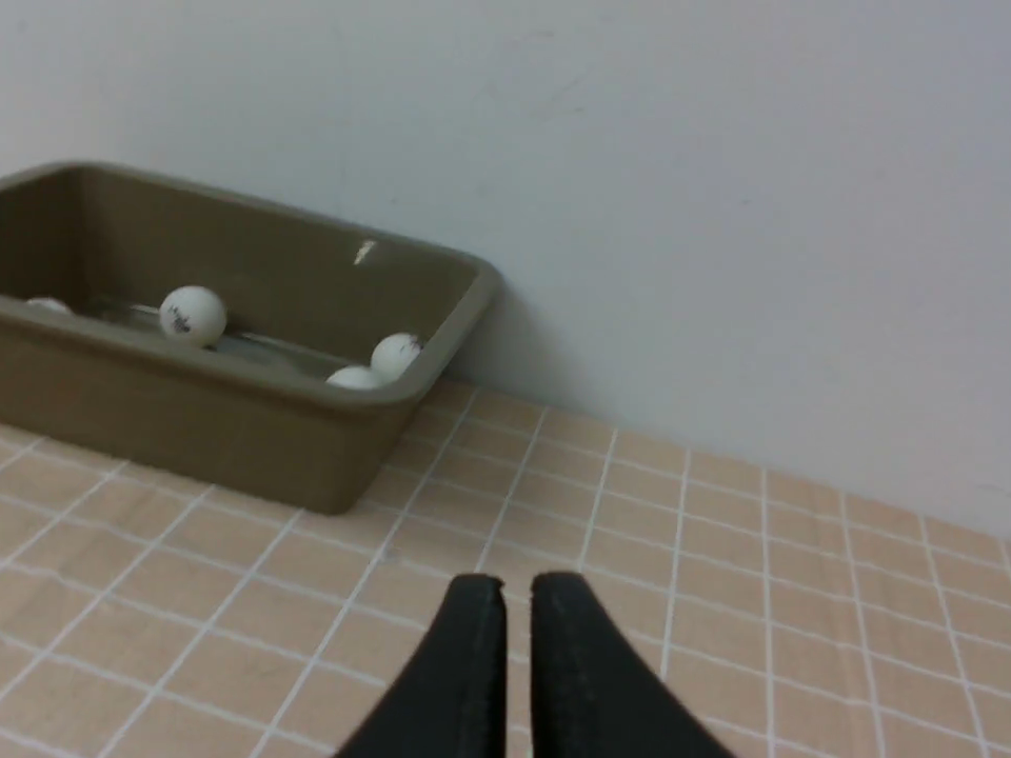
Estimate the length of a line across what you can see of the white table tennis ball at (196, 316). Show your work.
Actual span ~ 4.1 cm
Opposite edges: (159, 316), (225, 316)
Span in pixels = 225 - 159 = 66 px
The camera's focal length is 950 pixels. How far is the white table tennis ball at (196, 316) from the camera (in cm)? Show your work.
Depth = focal length * actual span / span in pixels = 950 * 4.1 / 66 = 59.0 cm
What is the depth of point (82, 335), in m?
0.440
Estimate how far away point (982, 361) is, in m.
0.541
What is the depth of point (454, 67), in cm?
56.5
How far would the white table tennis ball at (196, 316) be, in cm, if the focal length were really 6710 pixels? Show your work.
Depth = focal length * actual span / span in pixels = 6710 * 4.1 / 66 = 416.8 cm
